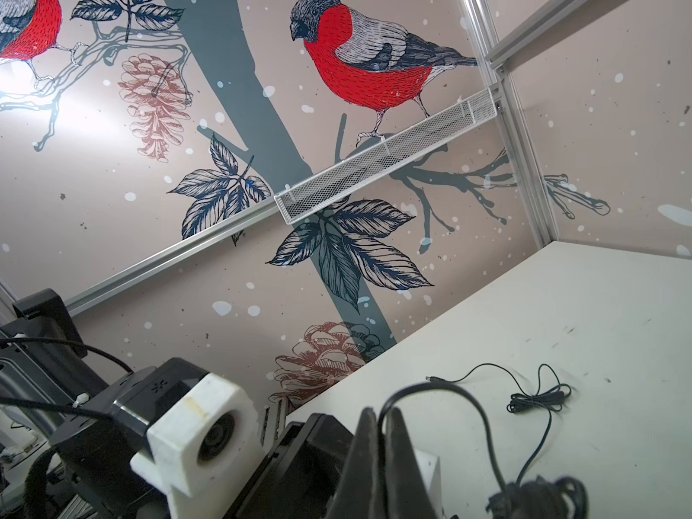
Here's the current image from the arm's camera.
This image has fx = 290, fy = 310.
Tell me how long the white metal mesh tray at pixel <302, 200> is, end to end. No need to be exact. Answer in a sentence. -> It's about 46 centimetres long.
